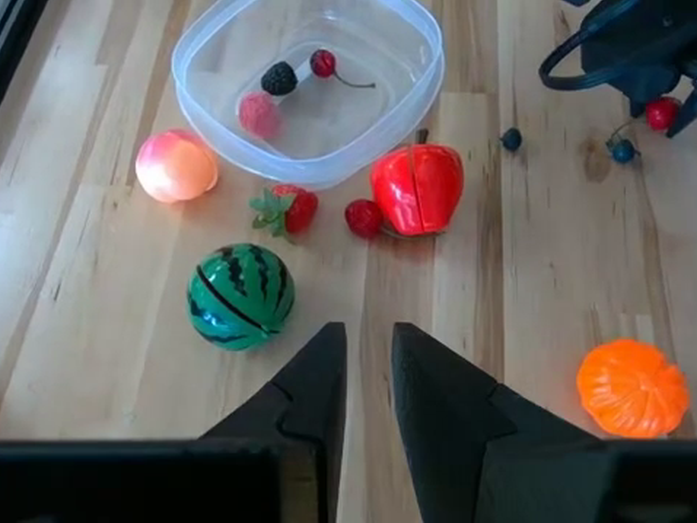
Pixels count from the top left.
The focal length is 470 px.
- Cutting away the image from the bottom up, is the dark berry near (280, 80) gone before the striped green ball near (241, 287)?
= no
- Which way does the strawberry near (287, 207) slide in the picture if it's pulled toward the orange ball near (177, 160), right or left?
= left
- With a barrier placed midway between the strawberry near (287, 207) and the orange ball near (177, 160), which side of it in the image, left or right, would the arm reach to grab the strawberry near (287, 207)?
= right
- Which of the dark berry or the strawberry near (287, 207) sits with a smaller gap to the image's lower border?
= the strawberry
